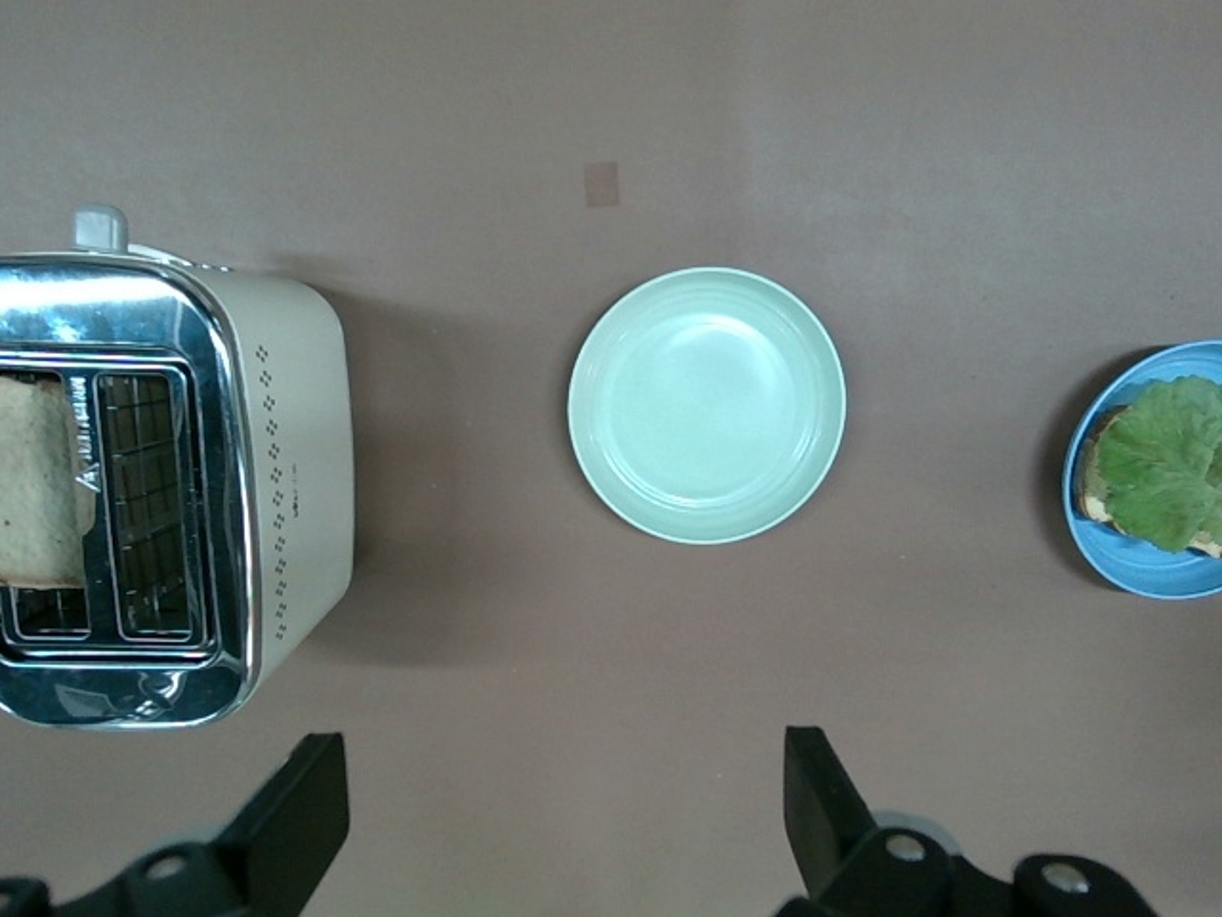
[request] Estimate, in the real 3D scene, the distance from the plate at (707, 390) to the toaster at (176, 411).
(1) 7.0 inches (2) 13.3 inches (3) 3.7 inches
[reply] (2)
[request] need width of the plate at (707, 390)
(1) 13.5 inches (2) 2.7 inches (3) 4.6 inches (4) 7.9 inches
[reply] (4)
